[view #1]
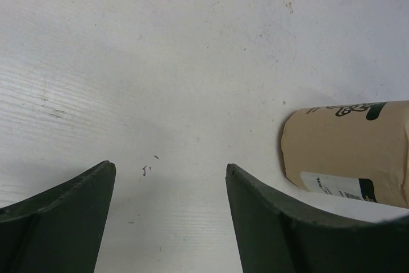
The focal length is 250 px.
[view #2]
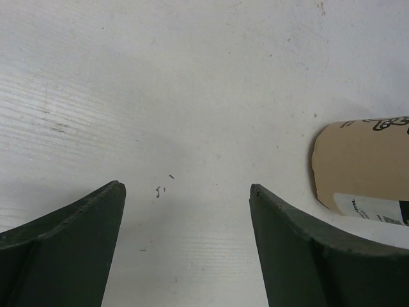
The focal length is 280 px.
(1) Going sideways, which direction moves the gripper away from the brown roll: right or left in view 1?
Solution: Left
